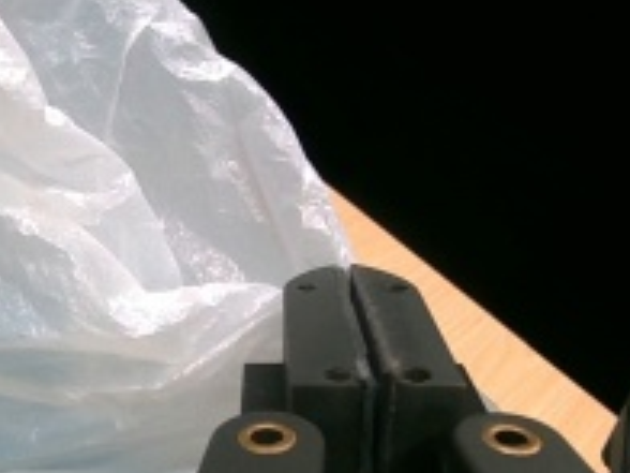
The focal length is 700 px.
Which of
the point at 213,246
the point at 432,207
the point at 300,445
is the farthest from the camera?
the point at 432,207

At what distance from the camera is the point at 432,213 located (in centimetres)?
146.8

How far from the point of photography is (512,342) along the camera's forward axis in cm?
60.6

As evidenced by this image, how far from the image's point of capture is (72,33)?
169mm

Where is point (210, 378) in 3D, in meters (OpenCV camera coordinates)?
(-0.022, 0.030, 0.143)

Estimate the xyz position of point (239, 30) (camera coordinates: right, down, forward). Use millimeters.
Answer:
(-180, -484, 1671)

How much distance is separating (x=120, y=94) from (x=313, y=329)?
0.101 meters

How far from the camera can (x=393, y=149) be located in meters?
1.487

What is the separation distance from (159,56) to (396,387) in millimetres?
120

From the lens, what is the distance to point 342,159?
5.150 feet

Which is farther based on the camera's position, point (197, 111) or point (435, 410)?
point (197, 111)

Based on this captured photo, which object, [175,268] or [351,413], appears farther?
[175,268]

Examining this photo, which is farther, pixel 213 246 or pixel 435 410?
pixel 213 246

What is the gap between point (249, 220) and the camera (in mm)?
167

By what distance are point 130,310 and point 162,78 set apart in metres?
0.059

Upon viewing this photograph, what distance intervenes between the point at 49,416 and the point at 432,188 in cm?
135.6

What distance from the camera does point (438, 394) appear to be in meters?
0.078

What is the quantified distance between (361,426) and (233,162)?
9.9cm

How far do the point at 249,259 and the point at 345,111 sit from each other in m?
1.406

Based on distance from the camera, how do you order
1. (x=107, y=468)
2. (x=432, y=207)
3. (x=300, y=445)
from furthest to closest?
(x=432, y=207) → (x=107, y=468) → (x=300, y=445)

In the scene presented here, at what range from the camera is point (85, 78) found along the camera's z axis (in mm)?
169

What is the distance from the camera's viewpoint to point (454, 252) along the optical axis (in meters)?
1.451

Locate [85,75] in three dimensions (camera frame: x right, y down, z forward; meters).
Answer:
(-0.056, -0.039, 0.169)
